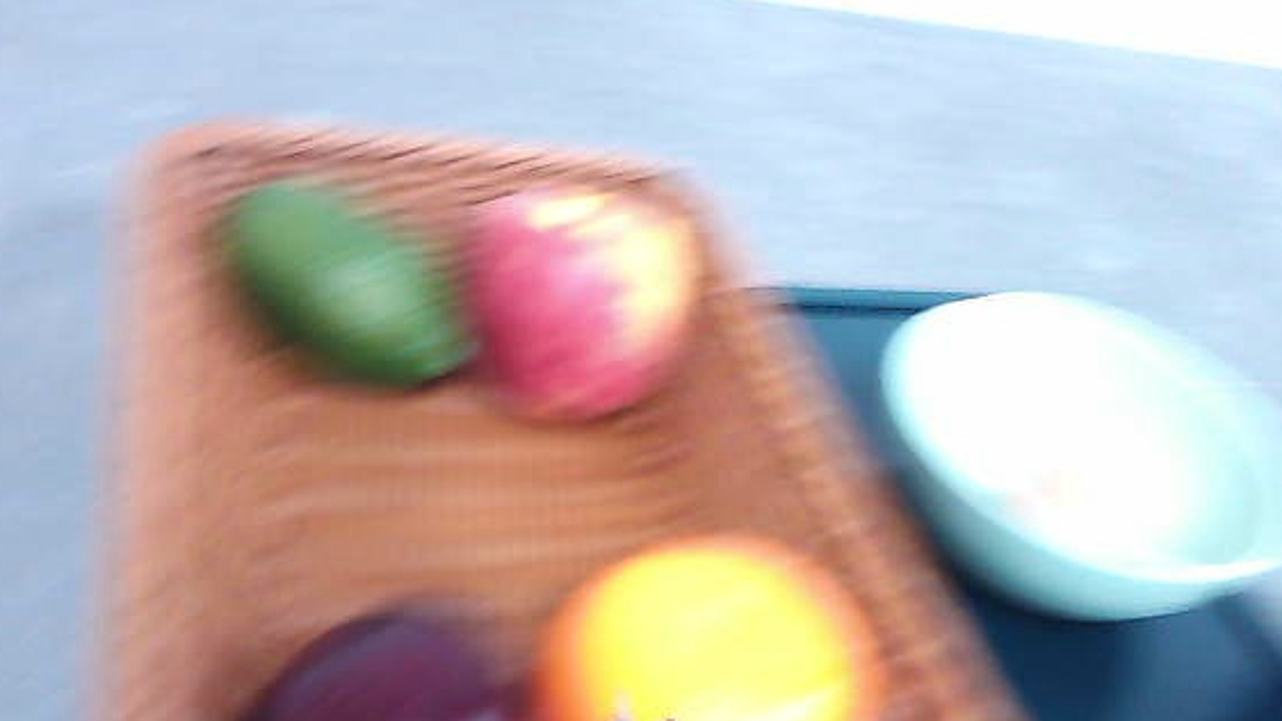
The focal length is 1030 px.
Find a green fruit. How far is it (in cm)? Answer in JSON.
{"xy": [341, 284], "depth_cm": 31.8}
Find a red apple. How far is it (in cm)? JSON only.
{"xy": [580, 279], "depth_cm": 31.9}
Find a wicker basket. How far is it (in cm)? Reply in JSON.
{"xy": [290, 500], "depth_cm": 31.5}
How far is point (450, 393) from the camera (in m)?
0.363
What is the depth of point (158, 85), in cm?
46.7
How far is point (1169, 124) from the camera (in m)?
0.729
